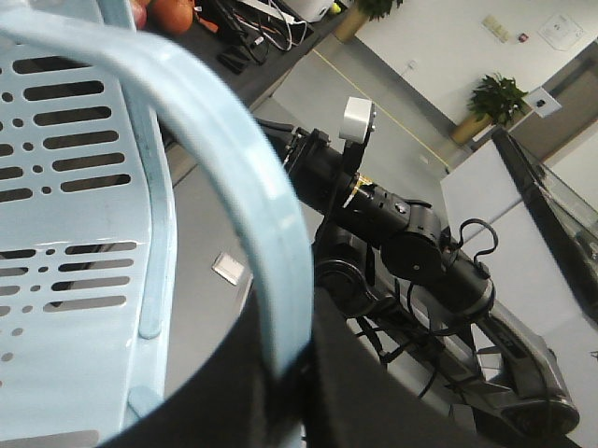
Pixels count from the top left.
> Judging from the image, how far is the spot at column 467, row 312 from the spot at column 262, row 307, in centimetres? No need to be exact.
approx. 44 centimeters
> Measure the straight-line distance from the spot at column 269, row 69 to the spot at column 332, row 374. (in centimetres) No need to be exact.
approx. 143 centimeters
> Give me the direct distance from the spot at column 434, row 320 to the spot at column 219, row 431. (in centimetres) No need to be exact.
approx. 47 centimeters
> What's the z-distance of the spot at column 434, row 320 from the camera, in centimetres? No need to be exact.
approx. 50 centimeters
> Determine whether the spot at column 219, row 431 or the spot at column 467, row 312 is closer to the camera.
the spot at column 219, row 431
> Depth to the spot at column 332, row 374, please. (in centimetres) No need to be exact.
approx. 8 centimeters
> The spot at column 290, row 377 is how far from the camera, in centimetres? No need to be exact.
approx. 9 centimeters
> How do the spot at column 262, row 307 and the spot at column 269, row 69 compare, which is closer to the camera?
the spot at column 262, row 307
